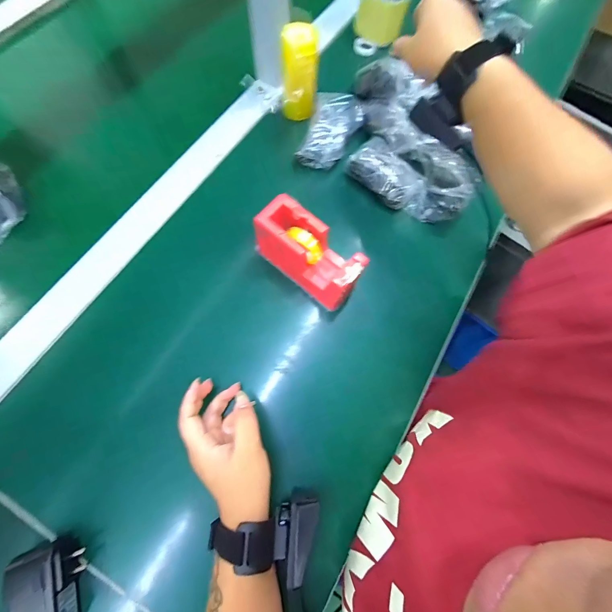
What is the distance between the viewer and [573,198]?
0.817ft

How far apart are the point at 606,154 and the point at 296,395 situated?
0.381 meters

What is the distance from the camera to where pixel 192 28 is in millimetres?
651

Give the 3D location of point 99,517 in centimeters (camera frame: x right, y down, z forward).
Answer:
(-29.8, 30.5, 41.5)

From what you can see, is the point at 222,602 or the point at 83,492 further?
the point at 83,492

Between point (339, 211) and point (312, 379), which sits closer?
point (312, 379)

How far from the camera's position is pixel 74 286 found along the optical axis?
342mm

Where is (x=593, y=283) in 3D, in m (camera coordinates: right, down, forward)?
(0.192, -0.015, 0.192)

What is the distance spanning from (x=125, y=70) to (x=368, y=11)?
0.534 m

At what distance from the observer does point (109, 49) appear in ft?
2.007

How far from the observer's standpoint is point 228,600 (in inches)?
9.13

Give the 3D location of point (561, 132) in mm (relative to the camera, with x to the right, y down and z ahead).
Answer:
(220, -150, 248)

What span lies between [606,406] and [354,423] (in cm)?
24.9

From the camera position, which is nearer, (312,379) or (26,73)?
(312,379)

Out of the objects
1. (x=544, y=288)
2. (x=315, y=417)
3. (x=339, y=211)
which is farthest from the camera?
(x=339, y=211)

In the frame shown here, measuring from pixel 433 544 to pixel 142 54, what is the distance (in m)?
0.974

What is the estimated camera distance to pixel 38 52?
0.540 meters

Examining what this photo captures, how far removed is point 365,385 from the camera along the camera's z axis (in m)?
0.379

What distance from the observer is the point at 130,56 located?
0.636 m

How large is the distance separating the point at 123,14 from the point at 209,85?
0.647 feet

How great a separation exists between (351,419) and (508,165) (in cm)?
32.7

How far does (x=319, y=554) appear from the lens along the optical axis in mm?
303

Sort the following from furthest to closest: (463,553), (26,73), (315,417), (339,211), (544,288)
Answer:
(26,73)
(339,211)
(315,417)
(544,288)
(463,553)
